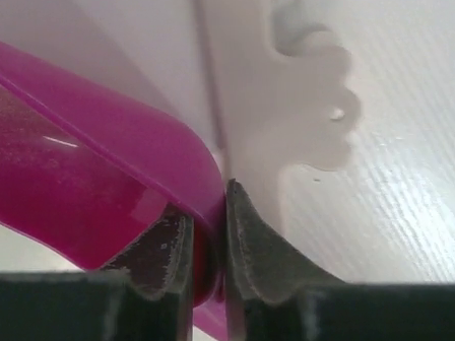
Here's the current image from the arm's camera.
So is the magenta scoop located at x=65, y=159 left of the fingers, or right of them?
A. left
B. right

A

